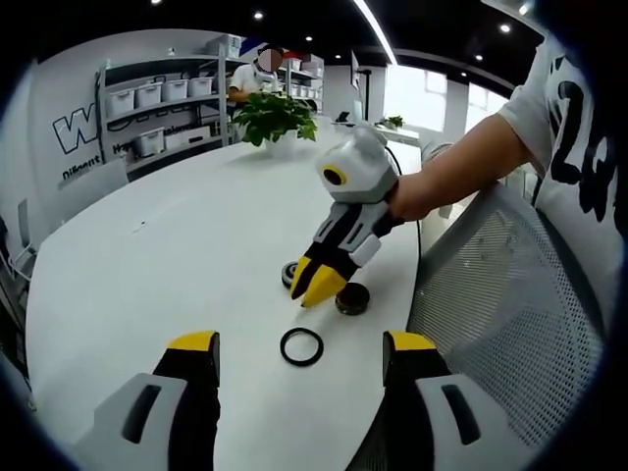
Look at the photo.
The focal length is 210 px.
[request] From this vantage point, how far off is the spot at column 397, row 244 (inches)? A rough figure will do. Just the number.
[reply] 14
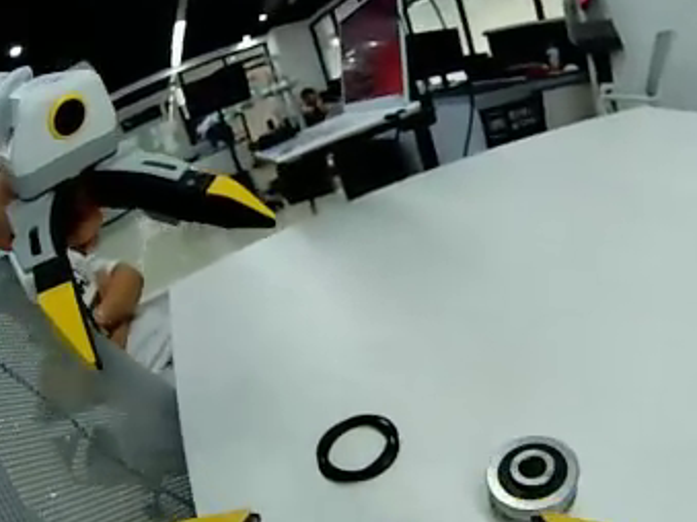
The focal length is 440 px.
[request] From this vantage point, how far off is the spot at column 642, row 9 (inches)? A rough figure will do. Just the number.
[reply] 62
